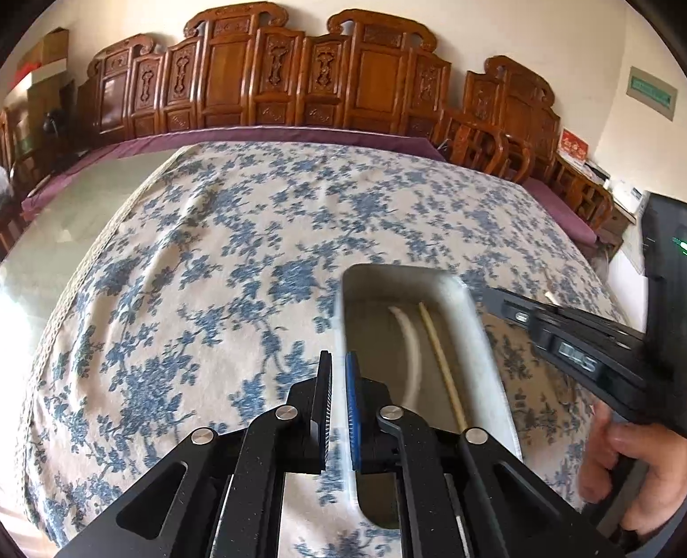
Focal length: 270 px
the point at (311, 438) camera range - 70 millimeters
the point at (378, 100) or the point at (320, 325) farther away - the point at (378, 100)
camera-to-point at (326, 388) distance - 93 millimeters
the point at (423, 429) camera range - 69 millimeters
